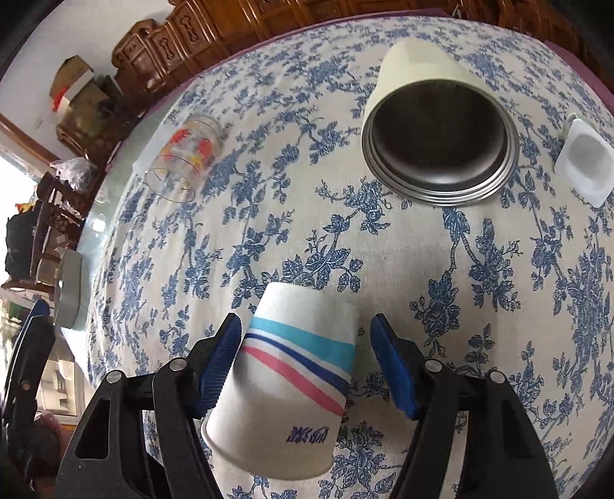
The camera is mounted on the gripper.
depth at the point at <481, 347>: 10.1 centimeters
camera range to the point at <426, 225>: 13.8 centimeters
the point at <232, 412> distance from lens: 7.9 centimeters
the point at <210, 164> to the point at <426, 225> straight line: 24.1 centimeters
the point at <210, 164> z-depth: 25.1 centimeters
lens-to-point at <461, 426> distance: 8.9 centimeters
